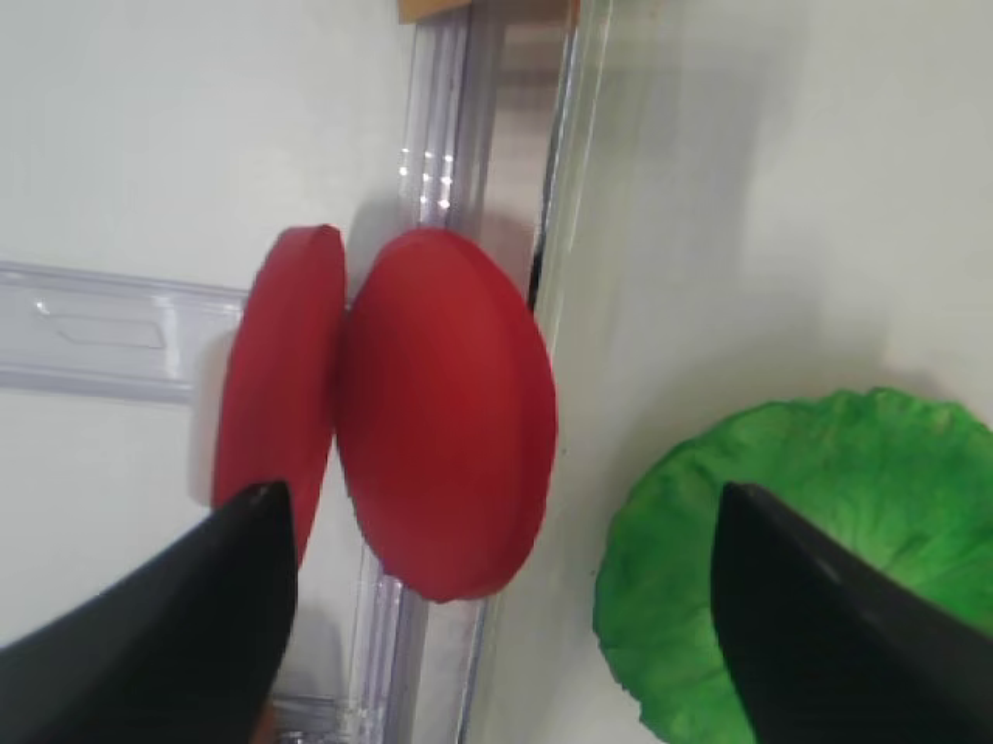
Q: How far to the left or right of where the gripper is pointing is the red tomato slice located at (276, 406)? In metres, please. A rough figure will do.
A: For the red tomato slice located at (276, 406): 0.04 metres to the left.
